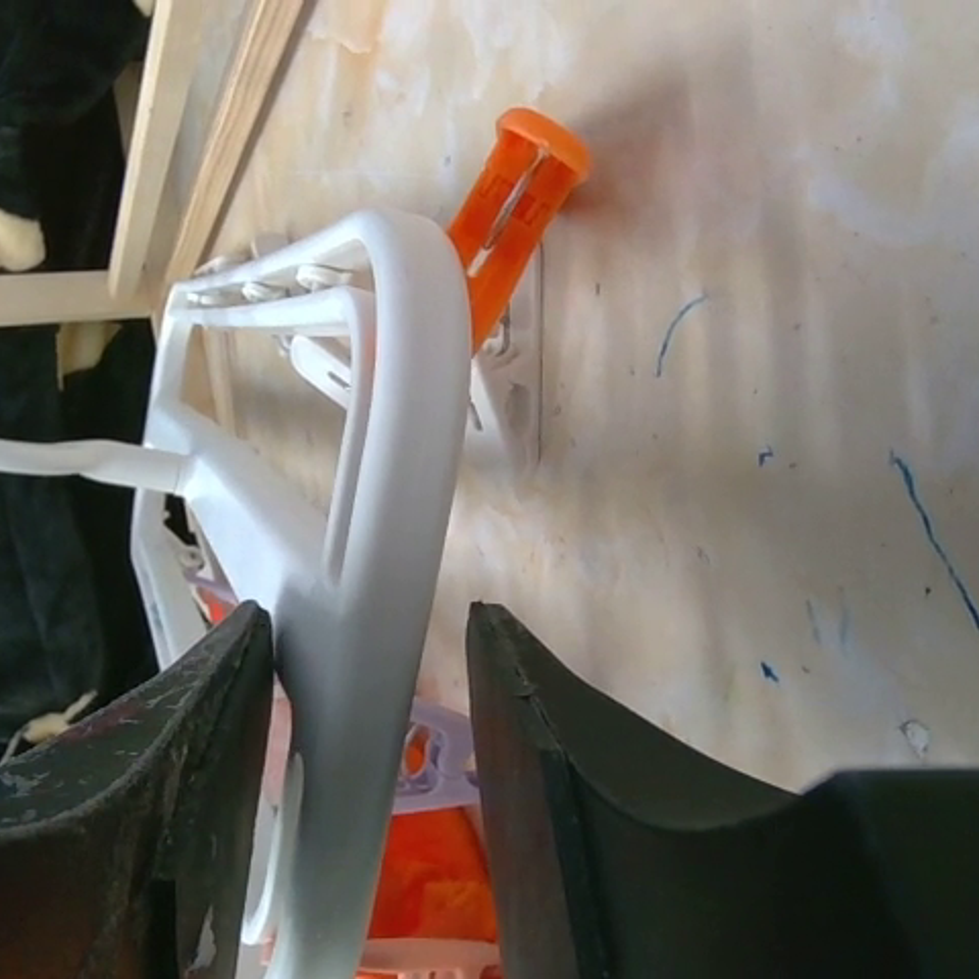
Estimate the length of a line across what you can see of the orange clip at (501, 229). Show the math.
Actual span ~ 1.5 cm
Edges: (462, 206), (534, 248)
Span in pixels = sqrt((534 - 462)**2 + (248 - 206)**2) = 83 px
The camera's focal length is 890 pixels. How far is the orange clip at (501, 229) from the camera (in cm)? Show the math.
Distance from the camera = focal length * actual span / span in pixels = 890 * 1.5 / 83 = 16.1 cm
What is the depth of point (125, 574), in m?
0.53
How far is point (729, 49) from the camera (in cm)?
13.1
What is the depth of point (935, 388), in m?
0.11
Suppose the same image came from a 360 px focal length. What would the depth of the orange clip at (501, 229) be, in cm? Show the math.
Distance from the camera = focal length * actual span / span in pixels = 360 * 1.5 / 83 = 6.5 cm
